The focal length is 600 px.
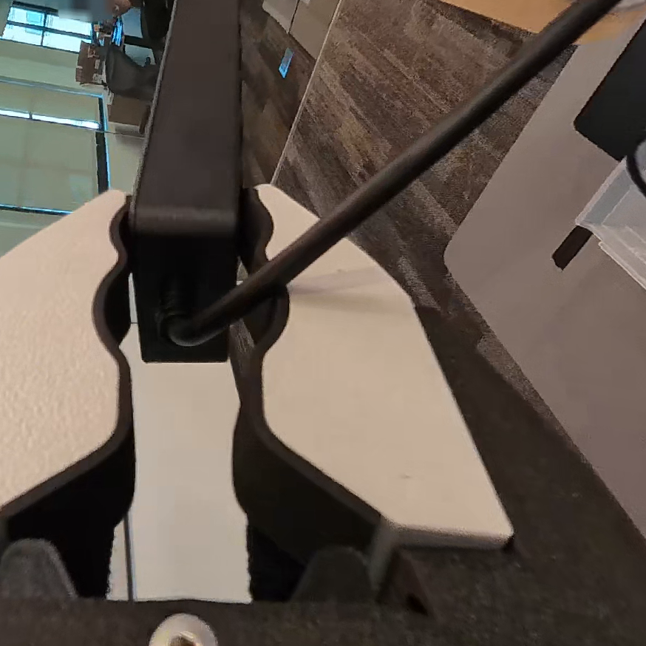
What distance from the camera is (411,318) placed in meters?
0.098

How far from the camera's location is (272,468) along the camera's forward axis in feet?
0.242

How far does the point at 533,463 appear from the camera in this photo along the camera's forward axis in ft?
0.265

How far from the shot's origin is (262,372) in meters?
0.083
